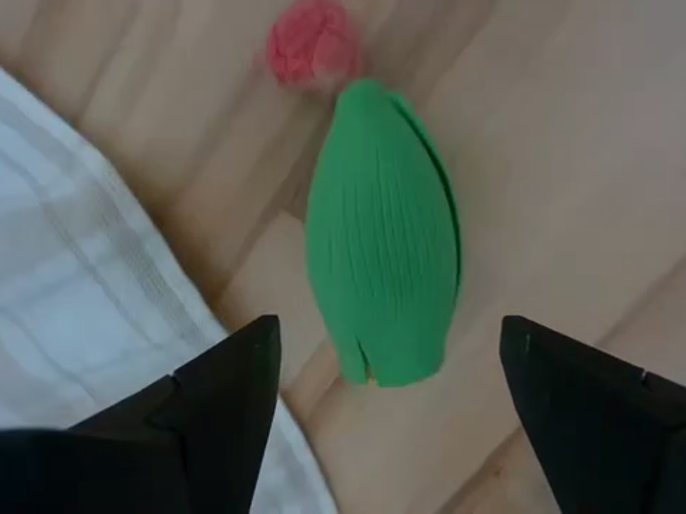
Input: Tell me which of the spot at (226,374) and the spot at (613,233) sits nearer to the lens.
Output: The spot at (226,374) is nearer.
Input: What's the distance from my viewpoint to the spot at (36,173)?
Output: Around 15.4 cm.
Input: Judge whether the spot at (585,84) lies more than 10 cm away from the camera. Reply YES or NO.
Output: YES
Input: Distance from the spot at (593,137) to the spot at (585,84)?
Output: Straight line: 1.8 cm.
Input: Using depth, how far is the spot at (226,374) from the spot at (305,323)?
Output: roughly 10.8 cm
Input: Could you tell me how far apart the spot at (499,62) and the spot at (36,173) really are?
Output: The distance is about 15.8 cm.
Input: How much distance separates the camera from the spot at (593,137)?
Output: Somewhere near 16.1 cm.
